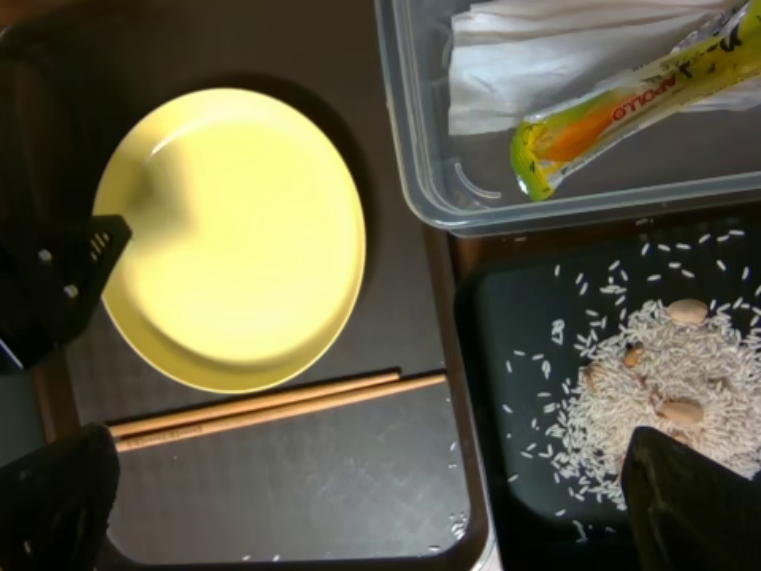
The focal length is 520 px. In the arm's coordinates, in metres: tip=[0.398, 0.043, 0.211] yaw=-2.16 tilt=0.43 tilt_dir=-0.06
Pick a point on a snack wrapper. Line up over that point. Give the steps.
Snack wrapper: pixel (757, 40)
Where the gripper would land: (447, 323)
Gap right in the image ≈ 0.138 m
Gap up in the image ≈ 0.136 m
Image right, in the arm's axes = (cos(yaw), sin(yaw)) = (cos(-2.16), sin(-2.16)) = (-0.556, -0.831)
Image up, in the arm's axes = (-sin(yaw), cos(yaw)) = (0.831, -0.556)
Move = gap right * image right + gap up * image up = 0.138 * (-0.556, -0.831) + 0.136 * (0.831, -0.556) = (0.036, -0.190) m
New position = tip + move = (0.398, 0.043) + (0.036, -0.190) = (0.434, -0.147) m
Length of the move = sqrt(0.036^2 + (-0.190)^2) = 0.193 m
Lined up before moving (within 0.02 m)? 0.193 >= 0.02, so no
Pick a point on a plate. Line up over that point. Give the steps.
Plate: pixel (229, 187)
Where the gripper would land: (447, 323)
Gap right in the image ≈ -0.138 m
Gap up in the image ≈ 0.082 m
Image right, in the arm's axes = (cos(yaw), sin(yaw)) = (cos(-2.16), sin(-2.16)) = (-0.556, -0.831)
Image up, in the arm's axes = (-sin(yaw), cos(yaw)) = (0.831, -0.556)
Move = gap right * image right + gap up * image up = -0.138 * (-0.556, -0.831) + 0.082 * (0.831, -0.556) = (0.145, 0.069) m
New position = tip + move = (0.398, 0.043) + (0.145, 0.069) = (0.543, 0.112) m
Length of the move = sqrt(0.145^2 + 0.069^2) = 0.161 m
Lined up before moving (within 0.02 m)? 0.161 >= 0.02, so no
